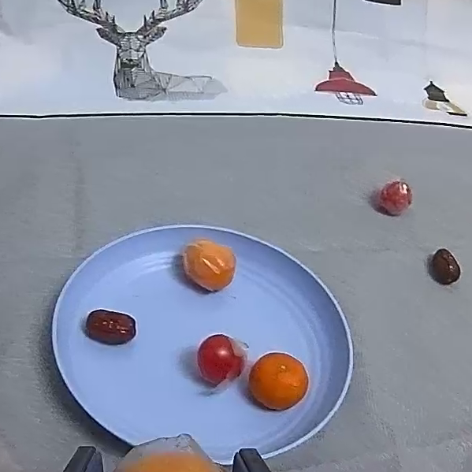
<question>Sliding the wrapped red fruit at x=392, y=196 straight sideways out of the frame, which way is the shorter trip, right or left?</question>
<answer>right</answer>
<question>Reading the picture like a line of English text, which of the wrinkled dark-red date or the wrapped red fruit at x=392, y=196 would you reach last?</question>
<answer>the wrapped red fruit</answer>
<question>To move the wrinkled dark-red date toward the middle of the image, do I slide it left or right?</question>
<answer>right</answer>
<question>If you cut the photo in half but wanted to keep the part of the round pale-blue plastic plate at x=142, y=273, which half would you throw away, right or left?</question>
<answer>right</answer>
<question>In a left-to-right scan of the image, is the round pale-blue plastic plate at x=142, y=273 met before or after the midpoint?</question>
<answer>before</answer>
